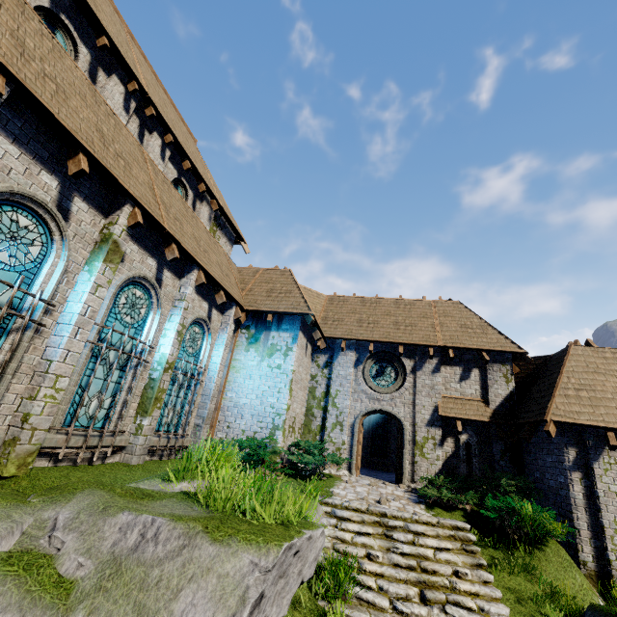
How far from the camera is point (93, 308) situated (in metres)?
6.52

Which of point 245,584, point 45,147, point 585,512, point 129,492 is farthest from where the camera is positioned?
point 585,512

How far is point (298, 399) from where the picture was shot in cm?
1331

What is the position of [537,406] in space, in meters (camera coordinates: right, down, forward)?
(8.14, 3.48, 10.97)

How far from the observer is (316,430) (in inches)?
555

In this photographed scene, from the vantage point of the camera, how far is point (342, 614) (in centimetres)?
627

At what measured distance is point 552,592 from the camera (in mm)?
7711

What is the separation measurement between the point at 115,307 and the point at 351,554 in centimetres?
873

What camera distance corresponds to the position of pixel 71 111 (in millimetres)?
6246

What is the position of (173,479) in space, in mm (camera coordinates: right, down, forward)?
(-2557, 3231, 5824)

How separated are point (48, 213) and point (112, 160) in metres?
2.00

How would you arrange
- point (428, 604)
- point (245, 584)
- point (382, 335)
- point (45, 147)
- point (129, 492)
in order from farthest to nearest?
point (382, 335) > point (428, 604) > point (45, 147) > point (129, 492) > point (245, 584)

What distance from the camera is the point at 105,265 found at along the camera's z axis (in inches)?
266

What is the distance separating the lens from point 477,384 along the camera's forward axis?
44.3 ft

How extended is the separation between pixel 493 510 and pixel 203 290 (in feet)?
38.2

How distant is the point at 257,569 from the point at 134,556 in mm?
1401

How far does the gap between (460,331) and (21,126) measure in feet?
52.3

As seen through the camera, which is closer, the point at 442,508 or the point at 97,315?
the point at 97,315

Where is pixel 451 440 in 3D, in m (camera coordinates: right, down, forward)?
(5.97, 5.49, 12.87)

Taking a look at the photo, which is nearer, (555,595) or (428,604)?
(428,604)

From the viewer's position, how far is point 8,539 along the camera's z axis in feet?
10.9

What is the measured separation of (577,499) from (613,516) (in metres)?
0.78

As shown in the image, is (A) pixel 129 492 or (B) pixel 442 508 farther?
(B) pixel 442 508
